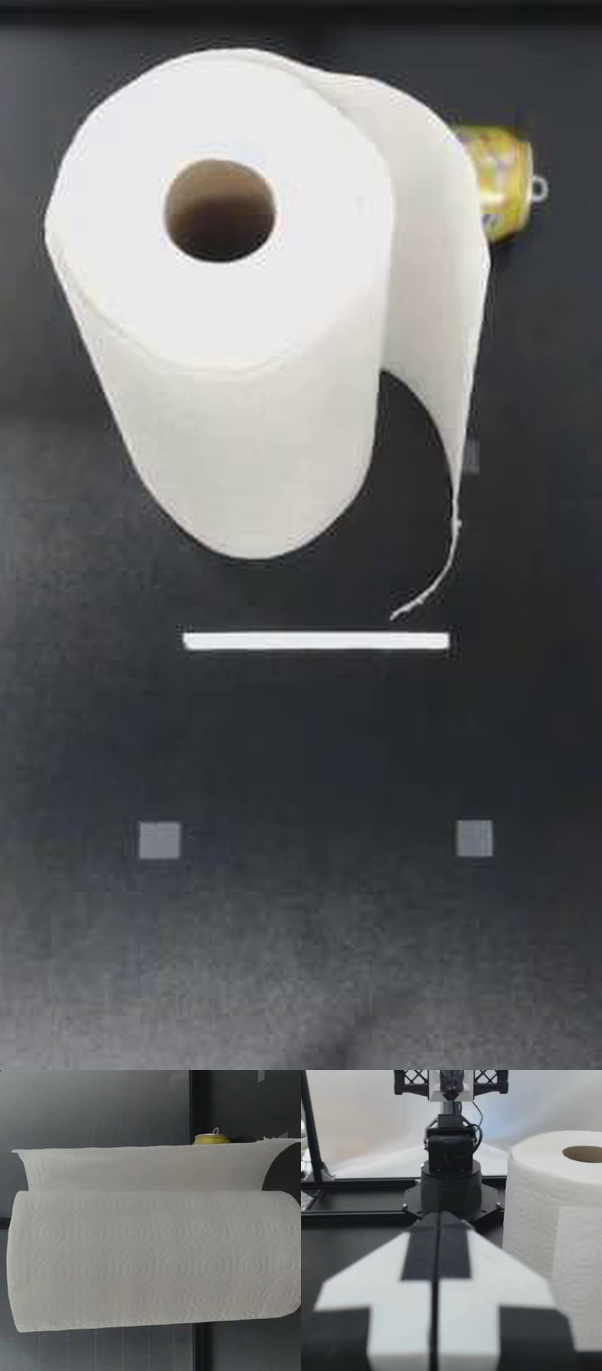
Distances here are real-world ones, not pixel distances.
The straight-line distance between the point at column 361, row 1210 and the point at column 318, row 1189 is 21 centimeters.
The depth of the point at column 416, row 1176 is 101 centimeters.
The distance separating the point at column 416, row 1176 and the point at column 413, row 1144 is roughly 12 centimeters.
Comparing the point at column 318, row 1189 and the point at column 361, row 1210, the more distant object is the point at column 318, row 1189.
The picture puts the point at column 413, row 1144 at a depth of 109 centimeters.
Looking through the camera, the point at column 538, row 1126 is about 108 centimeters away.
